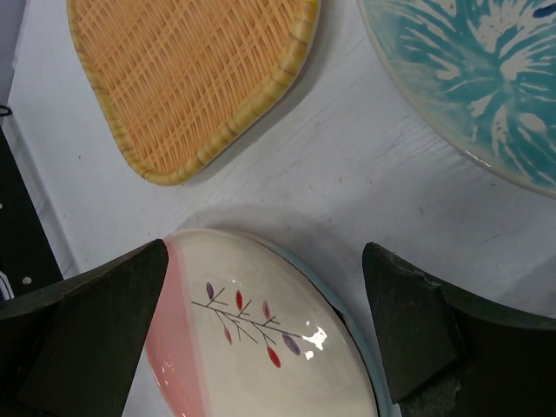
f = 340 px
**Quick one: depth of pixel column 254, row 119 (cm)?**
About 18.3 cm

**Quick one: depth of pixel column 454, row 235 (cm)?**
About 15.3 cm

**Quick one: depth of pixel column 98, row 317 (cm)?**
About 9.4 cm

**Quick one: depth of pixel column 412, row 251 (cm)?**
About 16.6 cm

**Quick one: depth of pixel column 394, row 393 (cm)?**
About 11.1 cm

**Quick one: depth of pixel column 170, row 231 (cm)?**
About 28.6 cm

